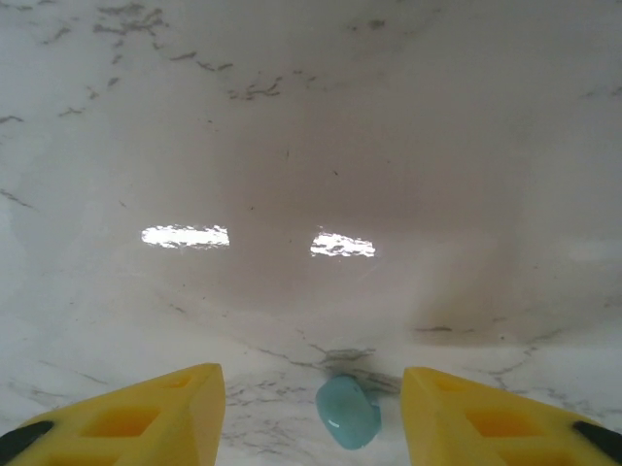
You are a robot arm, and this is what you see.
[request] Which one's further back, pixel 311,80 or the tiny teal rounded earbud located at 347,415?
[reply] the tiny teal rounded earbud located at 347,415
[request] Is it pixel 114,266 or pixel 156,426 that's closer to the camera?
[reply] pixel 156,426
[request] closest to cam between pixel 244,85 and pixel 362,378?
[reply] pixel 244,85
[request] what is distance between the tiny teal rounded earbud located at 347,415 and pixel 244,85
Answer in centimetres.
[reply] about 8.8 cm
